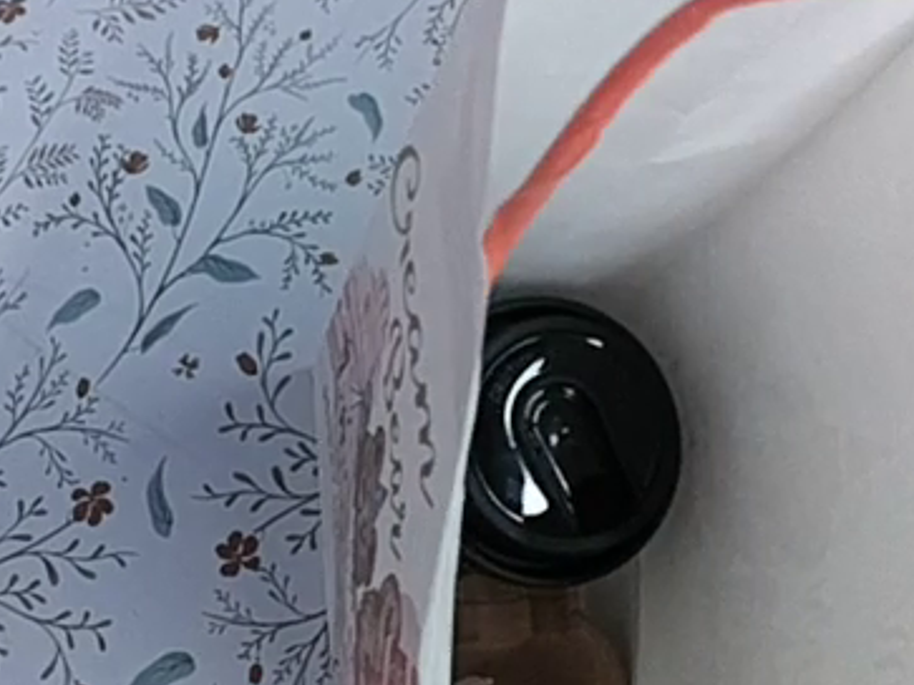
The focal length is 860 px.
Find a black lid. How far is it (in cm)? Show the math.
Location: (575, 436)
Opposite edges: (556, 583), (596, 311)
Size in pixels = sqrt((596 - 556)**2 + (583 - 311)**2) = 275 px
True size ~ 7.6 cm
Depth = focal length * true size / size in pixels = 860 * 7.6 / 275 = 23.8 cm
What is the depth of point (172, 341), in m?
0.35
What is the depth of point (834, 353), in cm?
19.3
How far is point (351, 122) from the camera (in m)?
0.40
